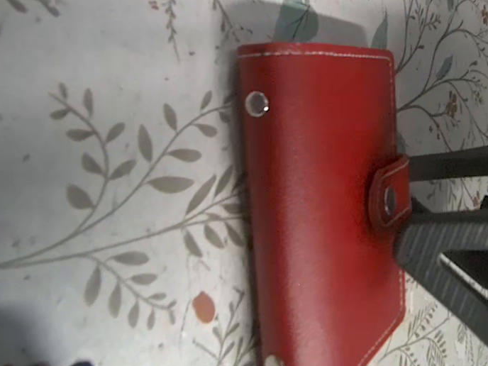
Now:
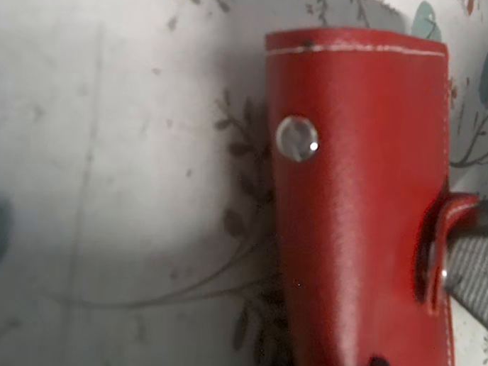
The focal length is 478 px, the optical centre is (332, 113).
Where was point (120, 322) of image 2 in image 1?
out of view
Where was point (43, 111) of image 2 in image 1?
out of view
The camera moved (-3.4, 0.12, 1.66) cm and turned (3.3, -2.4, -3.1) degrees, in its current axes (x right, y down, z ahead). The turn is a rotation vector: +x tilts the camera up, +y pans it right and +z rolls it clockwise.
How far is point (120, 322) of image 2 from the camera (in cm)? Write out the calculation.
Same point in image 1: out of view, so can't triangulate
Depth ≈ 7.3 cm
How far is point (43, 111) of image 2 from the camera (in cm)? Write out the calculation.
Same point in image 1: out of view, so can't triangulate
Depth ≈ 6.5 cm
